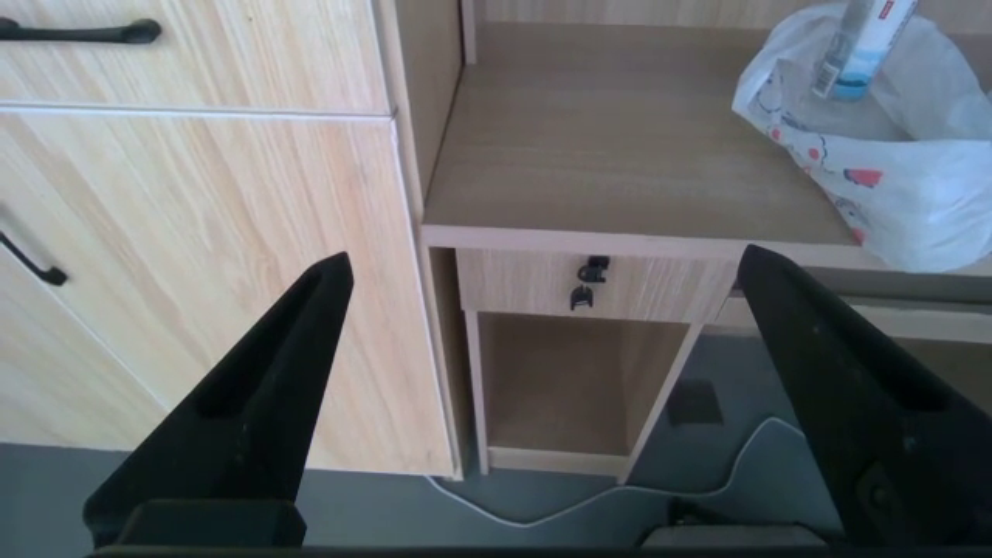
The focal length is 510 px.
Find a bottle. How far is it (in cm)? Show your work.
Position in the image: (873, 22)
Edge pixels: (837, 33), (884, 56)
Span in the image = √((884 − 837)² + (56 − 33)²) = 52 px
True span ≈ 5.2 cm
Distance = focal length × true span / span in the image = 510 × 5.2 / 52 = 51.0 cm
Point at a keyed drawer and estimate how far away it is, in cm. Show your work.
Position in the image: (656, 289)
Edge pixels: (459, 280), (725, 292)
Span in the image = √((725 − 459)² + (292 − 280)²) = 266 px
True span ≈ 29.2 cm
Distance = focal length × true span / span in the image = 510 × 29.2 / 266 = 56.0 cm
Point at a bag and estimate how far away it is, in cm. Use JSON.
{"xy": [893, 149], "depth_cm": 40.9}
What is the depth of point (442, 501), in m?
1.02
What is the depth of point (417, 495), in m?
1.03
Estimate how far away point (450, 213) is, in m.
0.50
